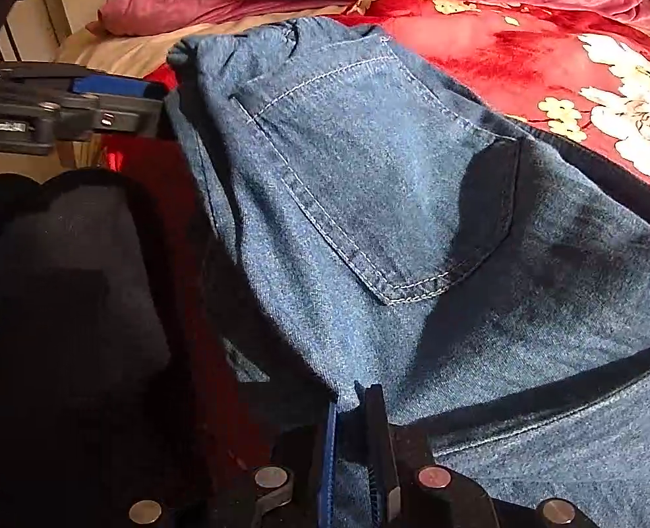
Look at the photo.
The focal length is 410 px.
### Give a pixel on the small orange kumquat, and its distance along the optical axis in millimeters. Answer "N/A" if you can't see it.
N/A

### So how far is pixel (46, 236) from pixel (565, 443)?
Straight-line distance, pixel (46, 236) to pixel (565, 443): 261 millimetres.

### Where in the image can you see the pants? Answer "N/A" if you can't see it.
(486, 274)

